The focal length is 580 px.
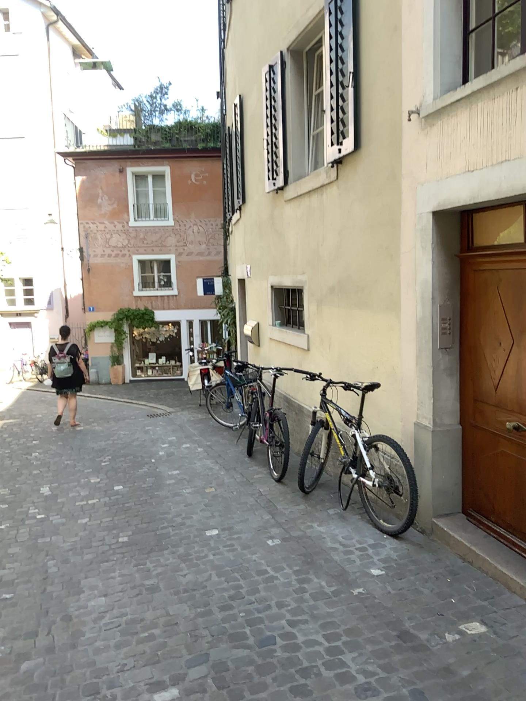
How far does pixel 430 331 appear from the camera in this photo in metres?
3.69

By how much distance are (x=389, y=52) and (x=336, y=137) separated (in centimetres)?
84

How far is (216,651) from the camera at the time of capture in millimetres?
2717

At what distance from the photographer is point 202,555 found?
3.81m

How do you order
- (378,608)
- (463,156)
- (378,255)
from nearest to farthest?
(378,608)
(463,156)
(378,255)

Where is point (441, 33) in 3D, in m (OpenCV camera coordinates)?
(1.07, -1.91, 3.53)

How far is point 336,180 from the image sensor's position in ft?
16.3

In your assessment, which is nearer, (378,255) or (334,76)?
(378,255)

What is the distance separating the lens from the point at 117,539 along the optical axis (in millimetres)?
4188

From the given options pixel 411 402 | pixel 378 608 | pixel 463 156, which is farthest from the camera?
pixel 411 402

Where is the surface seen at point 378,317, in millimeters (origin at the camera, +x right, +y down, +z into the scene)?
(851, -230, 4363)

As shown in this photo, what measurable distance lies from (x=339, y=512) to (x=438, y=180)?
250 cm

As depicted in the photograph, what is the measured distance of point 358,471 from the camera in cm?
428

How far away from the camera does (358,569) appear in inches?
135

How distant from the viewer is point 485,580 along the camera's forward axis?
3.15m

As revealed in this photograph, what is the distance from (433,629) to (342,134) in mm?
3616

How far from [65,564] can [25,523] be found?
3.23 ft

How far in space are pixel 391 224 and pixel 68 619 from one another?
3166mm

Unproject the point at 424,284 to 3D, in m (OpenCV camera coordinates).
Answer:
(1.01, -0.40, 3.67)

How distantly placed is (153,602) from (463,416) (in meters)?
2.20

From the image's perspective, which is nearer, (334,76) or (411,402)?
(411,402)

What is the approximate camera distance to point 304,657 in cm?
261
